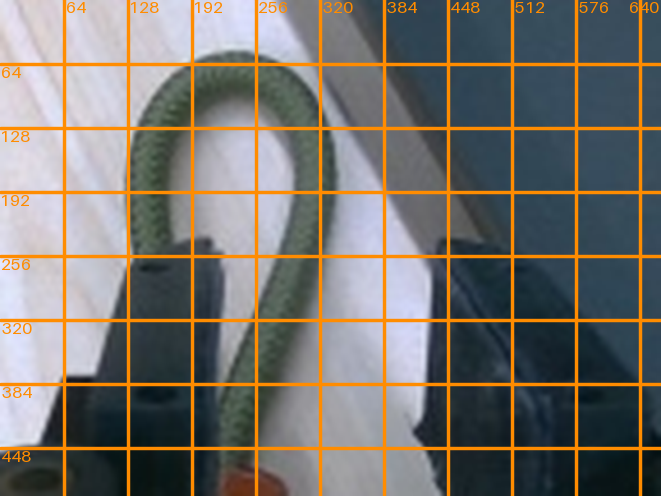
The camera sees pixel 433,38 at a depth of 16.5 centimeters.
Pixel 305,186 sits 15.9 centimeters from the camera.
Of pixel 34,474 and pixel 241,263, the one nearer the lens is pixel 34,474.
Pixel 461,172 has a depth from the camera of 16.0 centimeters.
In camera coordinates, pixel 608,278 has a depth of 15.4 centimeters.
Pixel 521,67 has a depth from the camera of 16.3 centimeters.
